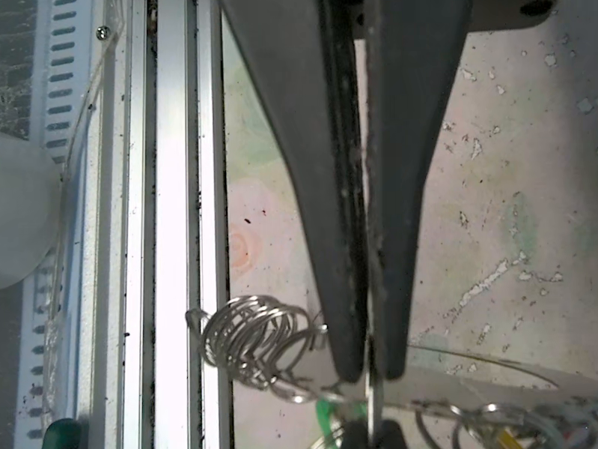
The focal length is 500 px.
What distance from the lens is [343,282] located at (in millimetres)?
90

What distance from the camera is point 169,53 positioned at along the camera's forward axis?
0.339 meters

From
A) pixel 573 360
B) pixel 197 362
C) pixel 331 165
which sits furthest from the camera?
pixel 197 362

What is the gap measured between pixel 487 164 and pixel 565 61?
70mm

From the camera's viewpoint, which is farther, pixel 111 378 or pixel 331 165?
pixel 111 378

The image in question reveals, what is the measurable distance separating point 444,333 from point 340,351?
0.188m

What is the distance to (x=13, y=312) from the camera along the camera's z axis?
1.148 feet

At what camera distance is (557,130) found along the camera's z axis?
25.6cm

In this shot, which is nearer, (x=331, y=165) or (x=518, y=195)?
(x=331, y=165)

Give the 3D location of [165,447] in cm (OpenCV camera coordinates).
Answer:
(-7.0, 11.3, 31.0)

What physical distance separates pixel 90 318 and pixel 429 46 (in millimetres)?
303

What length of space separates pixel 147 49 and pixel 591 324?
0.310 metres

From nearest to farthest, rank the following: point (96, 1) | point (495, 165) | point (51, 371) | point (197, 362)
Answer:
point (495, 165), point (197, 362), point (51, 371), point (96, 1)

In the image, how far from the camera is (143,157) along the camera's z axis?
1.105 ft

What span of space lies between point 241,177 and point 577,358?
20.5cm

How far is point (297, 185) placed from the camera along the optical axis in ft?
0.276

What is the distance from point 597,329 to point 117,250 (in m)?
0.274

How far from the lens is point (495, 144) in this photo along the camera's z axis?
26.6 cm

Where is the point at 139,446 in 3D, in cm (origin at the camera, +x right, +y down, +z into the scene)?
(-8.5, 11.3, 31.3)

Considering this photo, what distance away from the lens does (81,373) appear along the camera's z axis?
0.330 meters

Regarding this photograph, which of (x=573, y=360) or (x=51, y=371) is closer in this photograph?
(x=573, y=360)

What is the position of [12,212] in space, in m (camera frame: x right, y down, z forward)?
(-0.160, -0.009, 0.314)

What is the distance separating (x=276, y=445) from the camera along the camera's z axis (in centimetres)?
29.0
